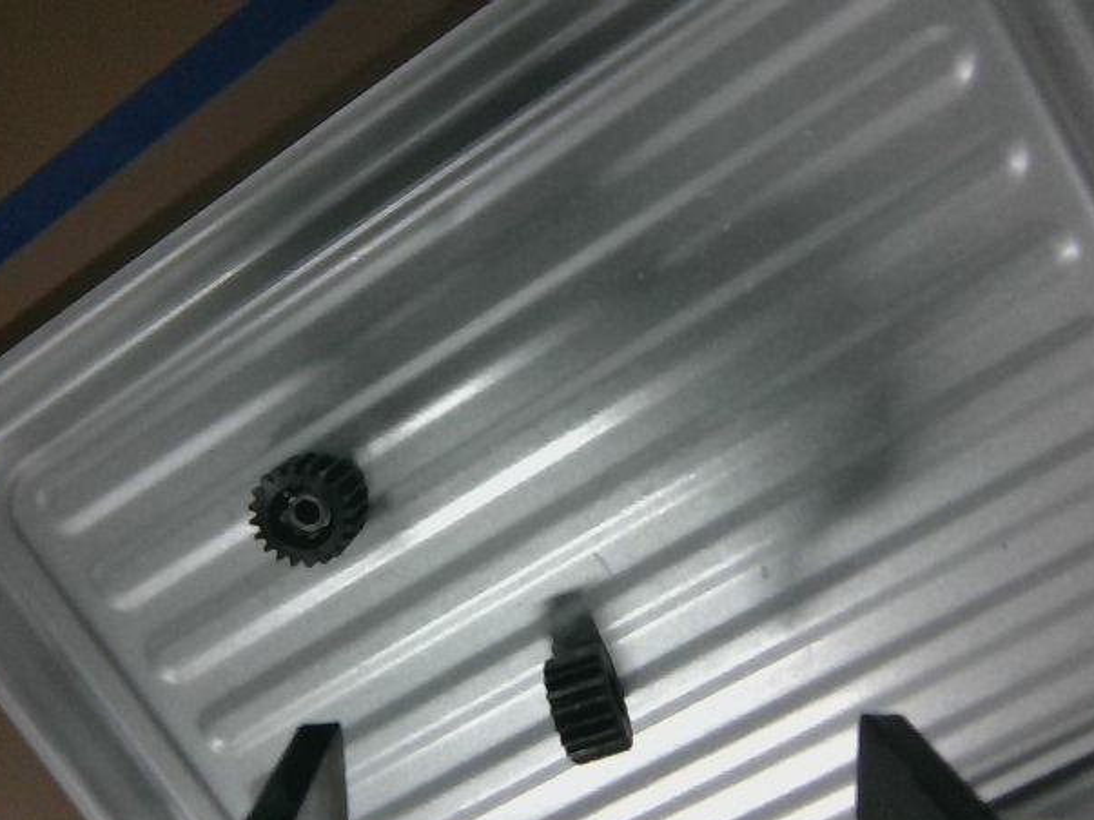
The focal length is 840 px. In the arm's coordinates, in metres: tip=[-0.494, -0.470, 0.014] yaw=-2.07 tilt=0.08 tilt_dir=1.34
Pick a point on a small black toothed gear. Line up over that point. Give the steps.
Small black toothed gear: pixel (309, 503)
Going straight down, the gripper lands at: (595, 730)
Error right in the image ~ -0.055 m
Error up in the image ~ 0.045 m
Image right, in the arm's axes = (cos(yaw), sin(yaw)) = (cos(-2.07), sin(-2.07)) = (-0.479, -0.878)
Image up, in the arm's axes = (-sin(yaw), cos(yaw)) = (0.878, -0.479)
Move = error right * image right + error up * image up = -0.055 * (-0.479, -0.878) + 0.045 * (0.878, -0.479) = (0.066, 0.027) m
Goal = tip + move = (-0.494, -0.470) + (0.066, 0.027) = (-0.428, -0.443) m
Distance to move = sqrt(0.066**2 + 0.027**2) = 0.071 m
Already lined up (within 0.02 m)? 0.071 >= 0.02, so no
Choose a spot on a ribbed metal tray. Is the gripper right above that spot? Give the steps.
Ribbed metal tray: pixel (693, 312)
Going straight down, the gripper lands at: (595, 730)
Error right in the image ~ 0.019 m
Error up in the image ~ 0.080 m
Image right, in the arm's axes = (cos(yaw), sin(yaw)) = (cos(-2.07), sin(-2.07)) = (-0.479, -0.878)
Image up, in the arm's axes = (-sin(yaw), cos(yaw)) = (0.878, -0.479)
Move = error right * image right + error up * image up = 0.019 * (-0.479, -0.878) + 0.080 * (0.878, -0.479) = (0.061, -0.055) m
Goal = tip + move = (-0.494, -0.470) + (0.061, -0.055) = (-0.433, -0.525) m
Distance to move = sqrt(0.061**2 + (-0.055)**2) = 0.082 m
Lined up (within 0.02 m)? 0.082 >= 0.02, so no
